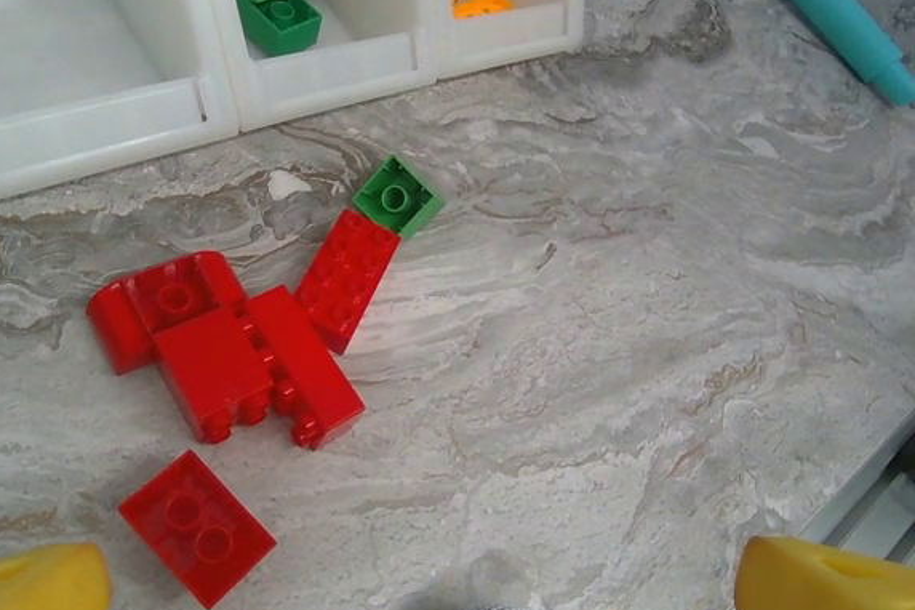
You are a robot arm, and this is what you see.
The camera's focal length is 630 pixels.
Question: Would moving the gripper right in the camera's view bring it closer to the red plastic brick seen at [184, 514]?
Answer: No.

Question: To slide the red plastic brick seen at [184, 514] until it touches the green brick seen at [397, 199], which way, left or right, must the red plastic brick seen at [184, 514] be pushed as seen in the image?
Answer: Right.

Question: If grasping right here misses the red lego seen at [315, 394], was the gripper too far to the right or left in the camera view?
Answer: Right.

